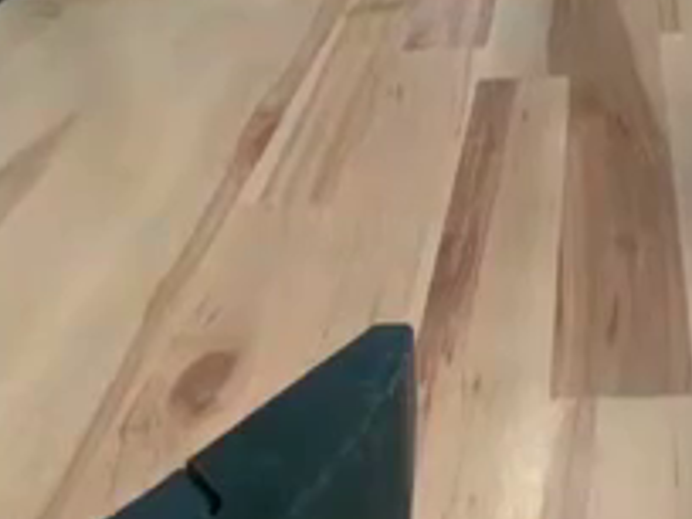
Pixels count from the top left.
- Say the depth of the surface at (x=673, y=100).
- 473 millimetres
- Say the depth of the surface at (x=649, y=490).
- 288 millimetres
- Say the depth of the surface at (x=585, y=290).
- 367 millimetres
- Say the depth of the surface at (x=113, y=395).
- 362 millimetres
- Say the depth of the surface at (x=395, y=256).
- 404 millimetres
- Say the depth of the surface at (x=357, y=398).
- 88 millimetres
